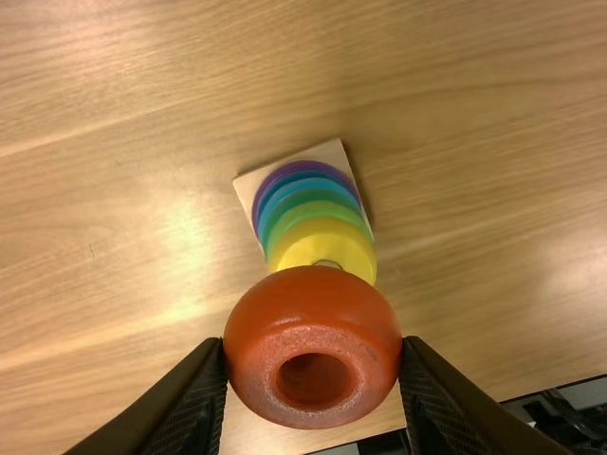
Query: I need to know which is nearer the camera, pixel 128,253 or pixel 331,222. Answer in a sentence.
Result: Pixel 128,253 and pixel 331,222 differ in depth, and the closer of them is pixel 331,222.
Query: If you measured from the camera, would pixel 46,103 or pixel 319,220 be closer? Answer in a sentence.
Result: Weighing pixel 46,103 against pixel 319,220 for camera distance, the nearer is pixel 319,220.
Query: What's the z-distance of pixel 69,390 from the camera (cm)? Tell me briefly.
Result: The picture puts pixel 69,390 at a depth of 32.9 centimeters.
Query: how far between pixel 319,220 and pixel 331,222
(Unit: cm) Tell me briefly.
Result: Pixel 319,220 and pixel 331,222 are 0.6 centimeters apart.
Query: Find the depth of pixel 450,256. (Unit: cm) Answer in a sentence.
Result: From the look of it, pixel 450,256 is 31.9 centimeters from the camera.
